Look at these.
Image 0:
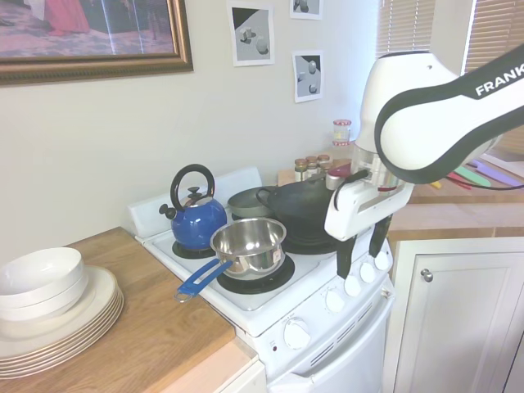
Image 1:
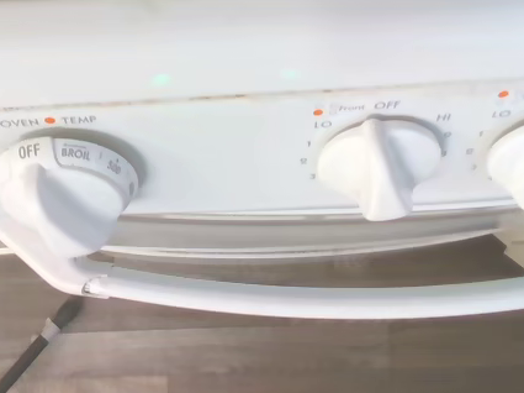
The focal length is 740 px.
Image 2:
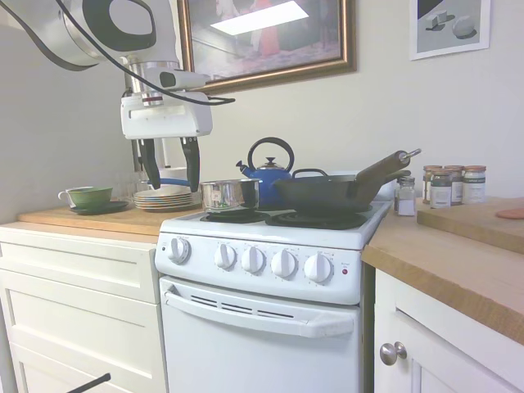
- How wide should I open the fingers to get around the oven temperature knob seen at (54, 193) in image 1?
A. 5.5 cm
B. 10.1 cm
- A. 5.5 cm
